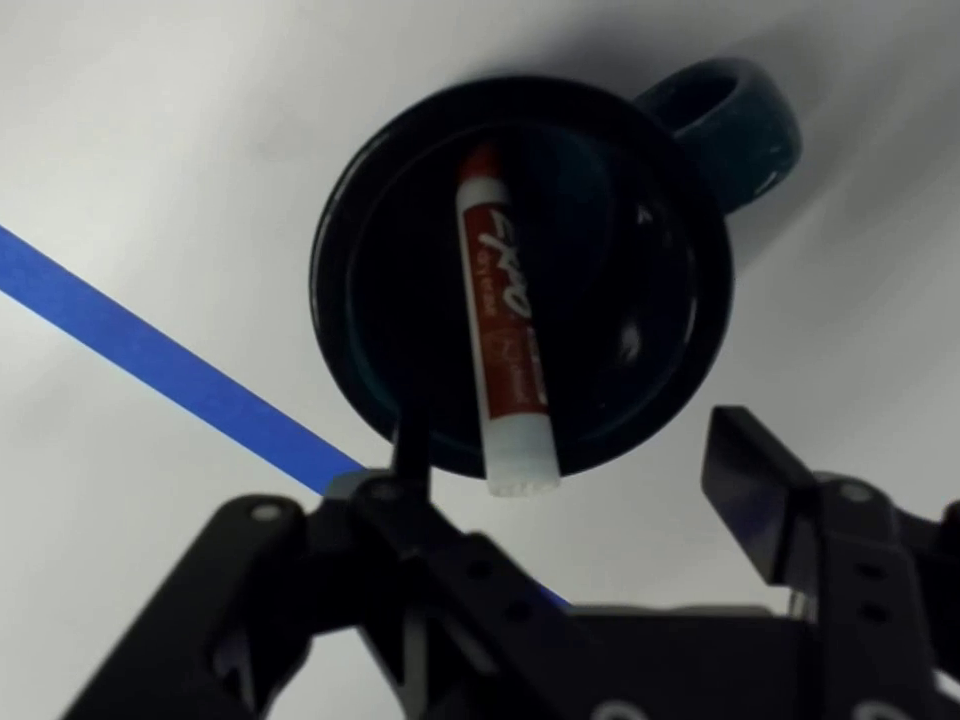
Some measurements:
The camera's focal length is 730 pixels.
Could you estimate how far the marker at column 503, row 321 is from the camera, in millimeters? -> 195 millimeters, roughly.
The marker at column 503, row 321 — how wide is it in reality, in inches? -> Maybe 0.7 inches.
